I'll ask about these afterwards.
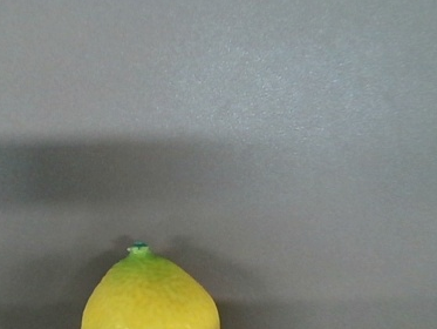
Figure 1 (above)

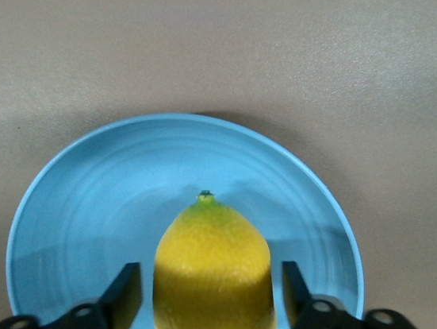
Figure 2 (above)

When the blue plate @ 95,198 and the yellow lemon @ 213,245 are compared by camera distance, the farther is the blue plate.
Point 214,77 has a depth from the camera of 17.5 centimetres.
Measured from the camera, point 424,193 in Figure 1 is 21.7 centimetres away.
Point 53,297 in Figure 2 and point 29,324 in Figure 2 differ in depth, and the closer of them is point 29,324 in Figure 2.
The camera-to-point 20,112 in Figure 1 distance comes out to 20.1 centimetres.
